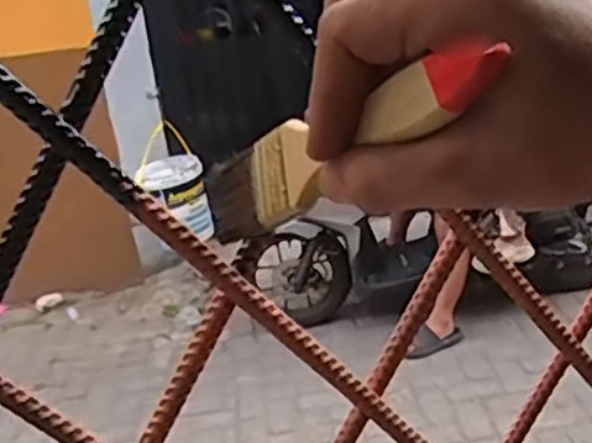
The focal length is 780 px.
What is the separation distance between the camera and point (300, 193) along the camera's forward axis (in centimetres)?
28.2

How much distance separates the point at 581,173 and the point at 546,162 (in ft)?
0.035

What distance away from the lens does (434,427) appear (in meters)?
2.572

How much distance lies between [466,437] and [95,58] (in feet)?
7.865

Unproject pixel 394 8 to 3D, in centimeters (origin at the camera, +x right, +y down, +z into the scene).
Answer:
(2.8, -6.0, 21.8)

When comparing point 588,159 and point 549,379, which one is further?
point 549,379

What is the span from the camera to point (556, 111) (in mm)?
210

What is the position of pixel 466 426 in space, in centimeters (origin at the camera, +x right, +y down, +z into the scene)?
(55.9, 67.2, 254.4)

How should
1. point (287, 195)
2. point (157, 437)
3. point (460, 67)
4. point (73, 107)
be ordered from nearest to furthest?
point (460, 67) → point (287, 195) → point (73, 107) → point (157, 437)

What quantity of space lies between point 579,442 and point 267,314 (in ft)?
7.426

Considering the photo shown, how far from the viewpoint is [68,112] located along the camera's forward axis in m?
0.321

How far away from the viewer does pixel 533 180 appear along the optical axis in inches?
8.46

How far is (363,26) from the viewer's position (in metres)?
0.222

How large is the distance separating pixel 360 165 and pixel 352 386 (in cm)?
17.8

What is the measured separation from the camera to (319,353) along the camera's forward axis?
0.373 meters

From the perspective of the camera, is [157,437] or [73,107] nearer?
[73,107]

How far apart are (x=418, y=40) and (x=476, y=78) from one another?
2.5 cm

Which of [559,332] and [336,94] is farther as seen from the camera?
[559,332]

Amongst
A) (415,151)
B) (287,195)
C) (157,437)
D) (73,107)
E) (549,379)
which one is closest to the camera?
(415,151)

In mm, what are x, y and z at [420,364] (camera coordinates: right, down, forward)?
(464, 532, 2886)

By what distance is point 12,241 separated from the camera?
33.2 centimetres

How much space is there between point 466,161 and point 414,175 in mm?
17

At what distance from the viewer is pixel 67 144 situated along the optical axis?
32.0cm
